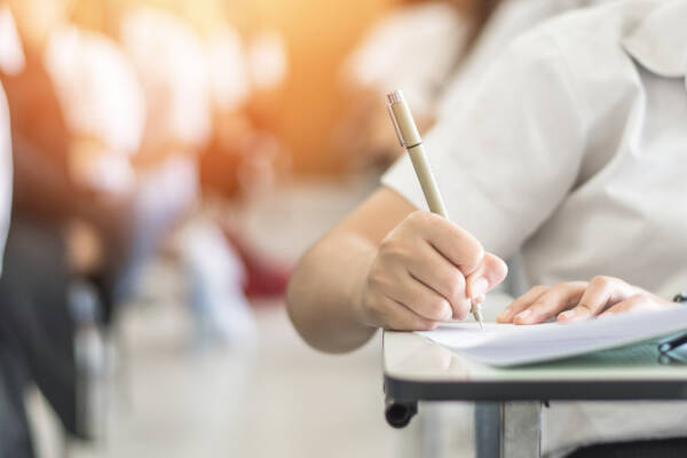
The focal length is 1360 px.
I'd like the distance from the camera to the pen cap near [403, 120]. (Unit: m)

0.754

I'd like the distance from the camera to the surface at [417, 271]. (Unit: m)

0.738

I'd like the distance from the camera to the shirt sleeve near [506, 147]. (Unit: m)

0.907

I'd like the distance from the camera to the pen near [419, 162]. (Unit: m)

0.768

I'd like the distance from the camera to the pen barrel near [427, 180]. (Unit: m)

0.772

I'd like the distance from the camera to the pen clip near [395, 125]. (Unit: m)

0.759

